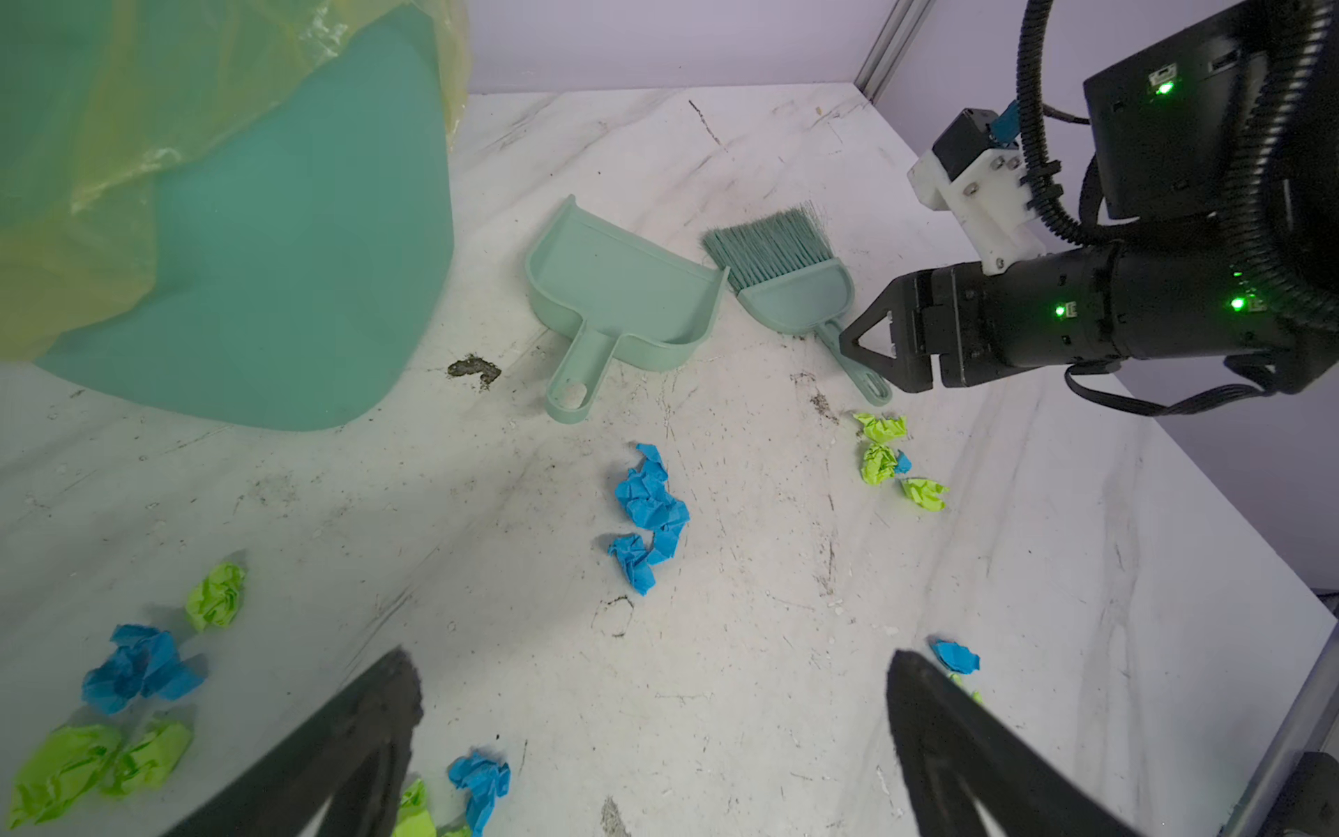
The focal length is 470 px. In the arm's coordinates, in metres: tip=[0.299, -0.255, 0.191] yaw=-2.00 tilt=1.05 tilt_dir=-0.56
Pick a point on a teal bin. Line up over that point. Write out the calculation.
Teal bin: pixel (290, 290)
Spot straight below the gripper: (574, 715)
Error right in the picture ≈ -0.129 m
Error up in the picture ≈ 0.127 m
Picture right, in the arm's axes = (cos(yaw), sin(yaw)) = (cos(-2.00), sin(-2.00)) = (-0.416, -0.909)
Picture up, in the arm's axes = (-sin(yaw), cos(yaw)) = (0.909, -0.416)
Move = error right * picture right + error up * picture up = -0.129 * (-0.416, -0.909) + 0.127 * (0.909, -0.416) = (0.169, 0.064) m
New position = tip + move = (0.299, -0.255) + (0.169, 0.064) = (0.468, -0.191) m
Length of the move = sqrt(0.169^2 + 0.064^2) = 0.181 m
Lined up before the move (within 0.02 m)? 0.181 >= 0.02, so no
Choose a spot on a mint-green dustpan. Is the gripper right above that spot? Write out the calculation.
Mint-green dustpan: pixel (616, 282)
Spot straight below the gripper: (574, 715)
Error right in the picture ≈ 0.007 m
Error up in the picture ≈ 0.273 m
Picture right, in the arm's axes = (cos(yaw), sin(yaw)) = (cos(-2.00), sin(-2.00)) = (-0.416, -0.909)
Picture up, in the arm's axes = (-sin(yaw), cos(yaw)) = (0.909, -0.416)
Move = error right * picture right + error up * picture up = 0.007 * (-0.416, -0.909) + 0.273 * (0.909, -0.416) = (0.245, -0.120) m
New position = tip + move = (0.299, -0.255) + (0.245, -0.120) = (0.544, -0.375) m
Length of the move = sqrt(0.245^2 + (-0.120)^2) = 0.273 m
Lined up (within 0.02 m)? 0.273 >= 0.02, so no
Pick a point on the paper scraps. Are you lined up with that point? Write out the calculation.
Paper scraps: pixel (652, 508)
Spot straight below the gripper: (574, 715)
Error right in the picture ≈ 0.036 m
Error up in the picture ≈ 0.098 m
Picture right, in the arm's axes = (cos(yaw), sin(yaw)) = (cos(-2.00), sin(-2.00)) = (-0.416, -0.909)
Picture up, in the arm's axes = (-sin(yaw), cos(yaw)) = (0.909, -0.416)
Move = error right * picture right + error up * picture up = 0.036 * (-0.416, -0.909) + 0.098 * (0.909, -0.416) = (0.074, -0.073) m
New position = tip + move = (0.299, -0.255) + (0.074, -0.073) = (0.373, -0.328) m
Length of the move = sqrt(0.074^2 + (-0.073)^2) = 0.104 m
Lined up (within 0.02 m)? 0.104 >= 0.02, so no
